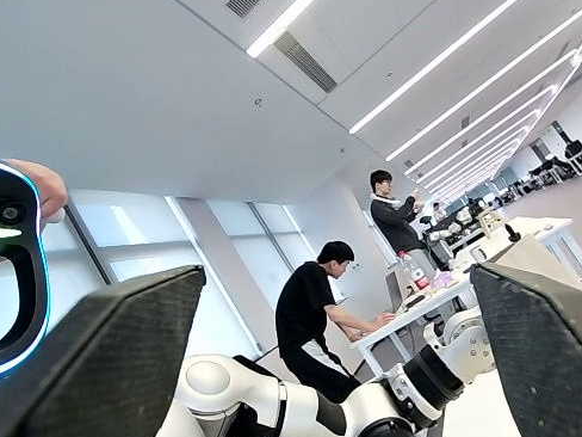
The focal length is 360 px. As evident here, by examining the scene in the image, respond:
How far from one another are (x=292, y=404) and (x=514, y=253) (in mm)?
234

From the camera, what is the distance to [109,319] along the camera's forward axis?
0.068 metres

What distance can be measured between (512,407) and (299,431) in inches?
11.63

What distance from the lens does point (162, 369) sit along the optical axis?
8.1cm

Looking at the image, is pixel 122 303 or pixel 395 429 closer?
pixel 122 303

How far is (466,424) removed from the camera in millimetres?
559

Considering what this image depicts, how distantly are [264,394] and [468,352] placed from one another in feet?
0.650

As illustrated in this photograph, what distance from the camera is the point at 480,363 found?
1.050 feet

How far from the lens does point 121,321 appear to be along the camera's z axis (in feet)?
0.229

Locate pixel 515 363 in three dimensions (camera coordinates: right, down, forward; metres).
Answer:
(0.048, 0.031, 0.071)

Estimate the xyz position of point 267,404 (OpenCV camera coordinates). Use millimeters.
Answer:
(-21, 169, 319)

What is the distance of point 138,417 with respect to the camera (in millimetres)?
73

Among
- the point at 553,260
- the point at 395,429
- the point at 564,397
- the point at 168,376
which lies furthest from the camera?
the point at 395,429

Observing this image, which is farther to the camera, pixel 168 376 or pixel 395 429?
pixel 395 429

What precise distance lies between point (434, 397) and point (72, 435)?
35.0cm

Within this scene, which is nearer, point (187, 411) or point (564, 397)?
point (564, 397)

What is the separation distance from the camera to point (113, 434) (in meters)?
0.066

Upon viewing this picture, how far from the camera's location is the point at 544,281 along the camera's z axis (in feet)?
0.229

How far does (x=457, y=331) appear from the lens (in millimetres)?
336

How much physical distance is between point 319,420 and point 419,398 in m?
0.101

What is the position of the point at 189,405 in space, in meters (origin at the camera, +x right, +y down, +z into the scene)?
(-0.081, 0.148, 0.285)

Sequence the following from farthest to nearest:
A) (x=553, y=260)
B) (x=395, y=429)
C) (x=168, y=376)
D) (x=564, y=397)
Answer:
(x=395, y=429), (x=553, y=260), (x=168, y=376), (x=564, y=397)

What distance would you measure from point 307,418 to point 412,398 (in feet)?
0.346
